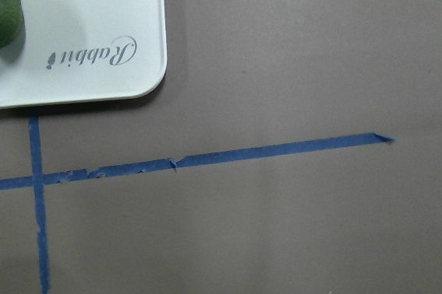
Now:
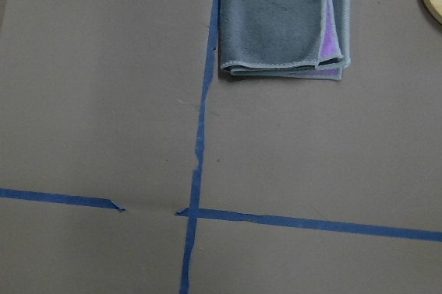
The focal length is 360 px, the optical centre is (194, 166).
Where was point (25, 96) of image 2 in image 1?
[233, 38]
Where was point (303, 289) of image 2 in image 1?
out of view
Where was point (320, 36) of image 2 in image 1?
out of view
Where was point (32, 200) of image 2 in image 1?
[275, 155]
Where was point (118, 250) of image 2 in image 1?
[400, 189]
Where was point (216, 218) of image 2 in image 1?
out of view
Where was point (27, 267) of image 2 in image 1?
[292, 235]
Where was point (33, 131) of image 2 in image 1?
[255, 75]
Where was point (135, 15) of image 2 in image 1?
out of view
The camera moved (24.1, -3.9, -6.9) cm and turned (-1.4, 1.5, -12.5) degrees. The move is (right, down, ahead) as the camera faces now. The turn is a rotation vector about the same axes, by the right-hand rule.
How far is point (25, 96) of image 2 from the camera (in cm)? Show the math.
Same point in image 1: (233, 38)
Lens distortion: small
Without the rotation = (233, 38) rotated by (1.4, -1.5, 12.5) degrees = (252, 39)
Shift in x = 252 − 25 = 227 px
Pixels from centre = 252 − 194 = 58 px
Depth = (focal length × move right − pixels from centre × move ahead) ÷ shift = (360 × 24.1 − 58 × (-6.9)) ÷ 227 = (8676 − (-400.2)) ÷ 227 = 9076.2 ÷ 227 = 40.0 cm
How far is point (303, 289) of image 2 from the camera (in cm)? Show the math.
Same point in image 1: out of view, so can't triangulate
Depth ≈ 37.0 cm
